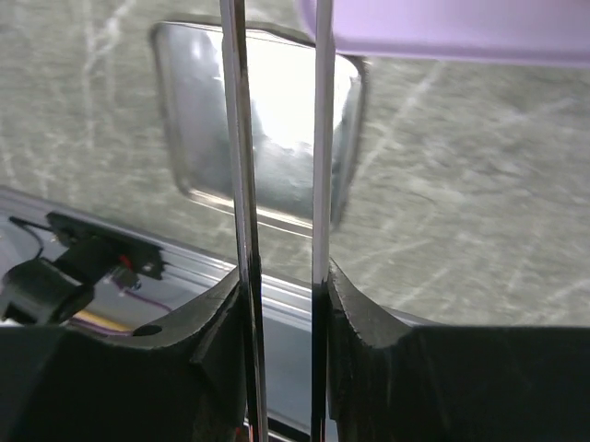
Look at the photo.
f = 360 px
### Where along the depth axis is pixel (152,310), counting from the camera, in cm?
Around 63.4 cm.

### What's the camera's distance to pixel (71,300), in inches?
17.9 in from the camera.

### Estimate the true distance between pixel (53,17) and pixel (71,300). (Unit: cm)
About 32.1 cm, straight-line.

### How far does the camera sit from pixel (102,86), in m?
0.366 m.

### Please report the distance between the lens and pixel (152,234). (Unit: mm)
Somewhere near 499 mm.

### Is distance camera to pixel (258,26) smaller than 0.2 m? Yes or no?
no

